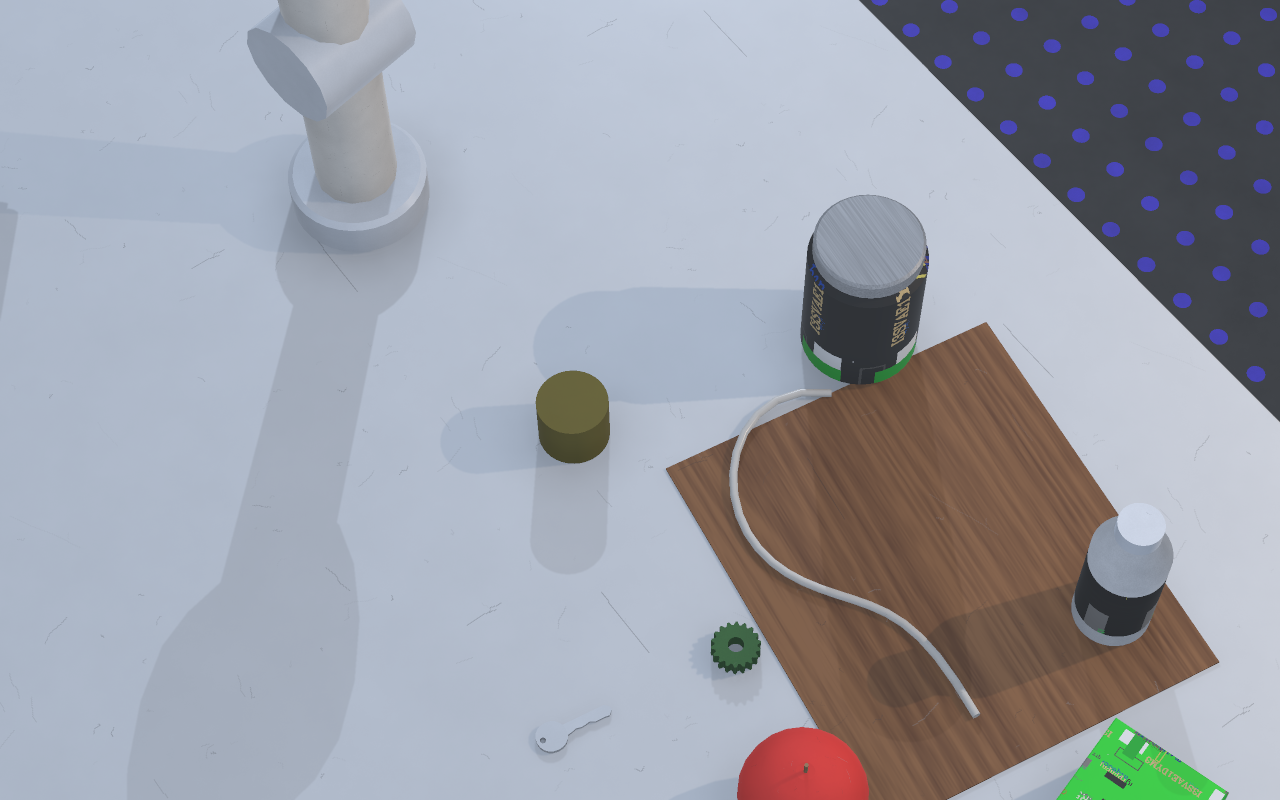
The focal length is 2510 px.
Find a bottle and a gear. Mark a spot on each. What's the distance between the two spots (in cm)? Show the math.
Bottle: pixel (1123, 576), depth ≈ 156.9 cm
Gear: pixel (730, 656), depth ≈ 163.6 cm
Offset in the image plane ≈ 25.0 cm
Depth offset = 163.6 - 156.9 = 6.7 cm
Distance = √(offset in the image plane² + depth offset²) = √(25.0² + 6.7²) = 25.9 cm
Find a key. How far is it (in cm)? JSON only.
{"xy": [562, 732], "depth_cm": 161.9}
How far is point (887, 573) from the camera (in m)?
1.68
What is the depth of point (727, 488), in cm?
170.9
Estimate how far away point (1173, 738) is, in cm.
161.6
